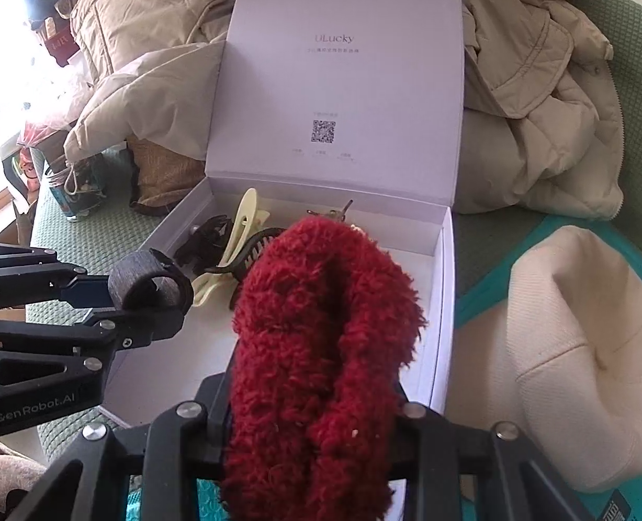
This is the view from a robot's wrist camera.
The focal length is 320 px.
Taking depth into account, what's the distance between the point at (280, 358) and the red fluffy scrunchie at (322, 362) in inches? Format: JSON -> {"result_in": 0.4}
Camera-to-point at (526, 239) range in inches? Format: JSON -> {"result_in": 11.5}
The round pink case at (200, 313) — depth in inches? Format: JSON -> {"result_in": null}
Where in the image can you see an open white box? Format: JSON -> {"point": [445, 300]}
